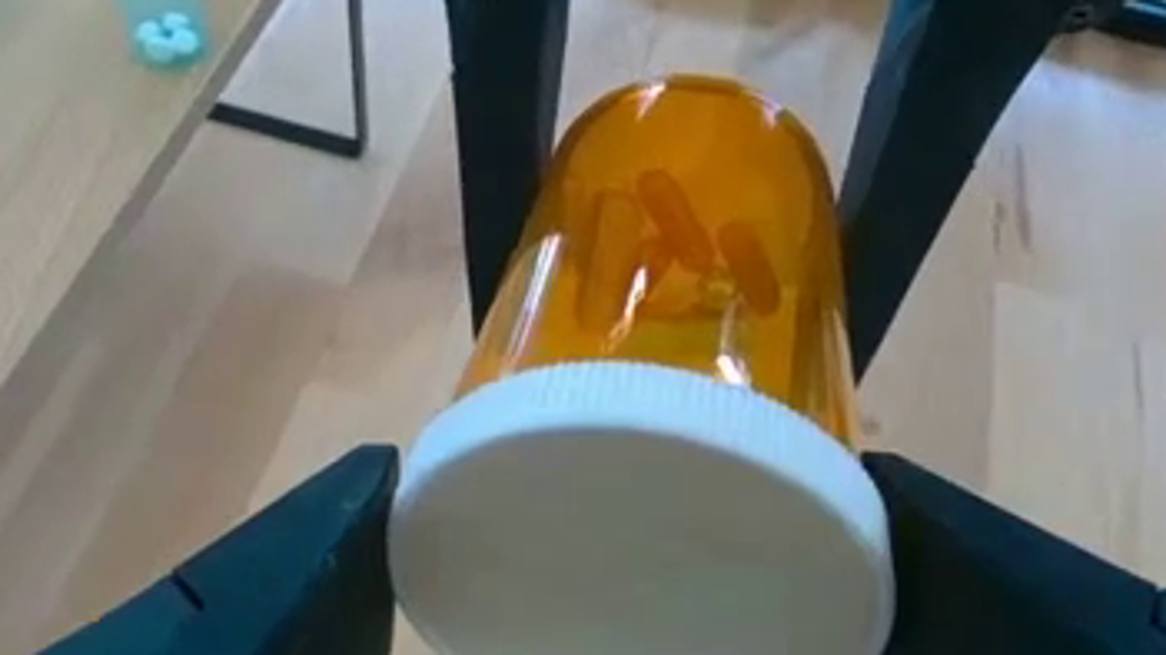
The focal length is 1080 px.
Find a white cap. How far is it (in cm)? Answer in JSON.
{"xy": [639, 520], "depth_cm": 9.2}
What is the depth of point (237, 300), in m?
0.461
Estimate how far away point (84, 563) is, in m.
0.390
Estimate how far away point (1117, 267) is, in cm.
52.5
